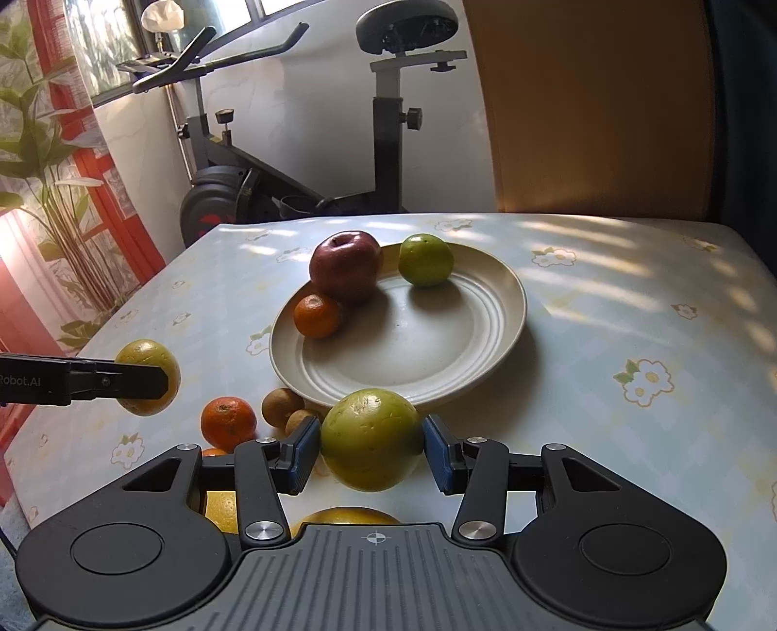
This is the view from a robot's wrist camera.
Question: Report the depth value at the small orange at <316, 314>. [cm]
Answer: Estimated at 28cm.

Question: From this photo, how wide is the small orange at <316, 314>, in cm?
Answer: Close to 4cm.

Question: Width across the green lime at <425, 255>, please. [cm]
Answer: I'd say 5cm.

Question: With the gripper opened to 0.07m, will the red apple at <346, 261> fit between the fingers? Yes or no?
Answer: Yes

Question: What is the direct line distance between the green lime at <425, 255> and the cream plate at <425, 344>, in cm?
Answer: roughly 8cm

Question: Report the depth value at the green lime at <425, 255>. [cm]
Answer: Looks like 29cm.

